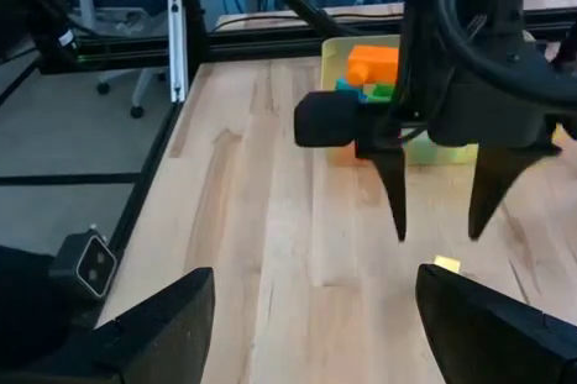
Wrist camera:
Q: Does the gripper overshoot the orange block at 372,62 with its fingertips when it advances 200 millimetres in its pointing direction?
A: no
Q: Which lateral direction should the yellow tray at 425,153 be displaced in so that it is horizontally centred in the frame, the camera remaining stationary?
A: left
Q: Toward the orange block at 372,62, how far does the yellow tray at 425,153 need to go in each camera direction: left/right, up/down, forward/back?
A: left 49 millimetres; up 115 millimetres; forward 40 millimetres
